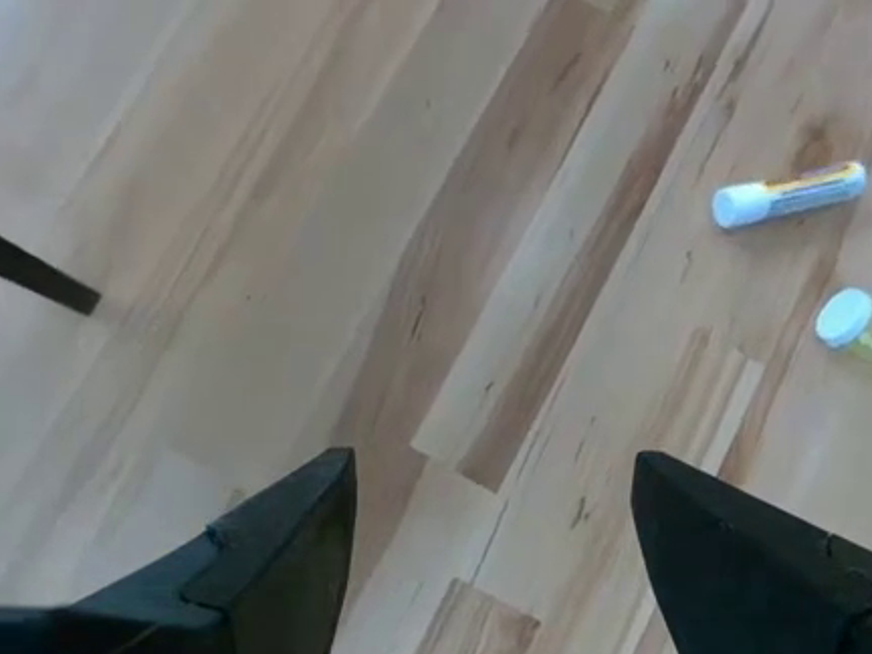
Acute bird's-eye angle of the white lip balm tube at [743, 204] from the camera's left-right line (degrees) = 14
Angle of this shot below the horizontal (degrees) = 79
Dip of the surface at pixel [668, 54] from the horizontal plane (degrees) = 0
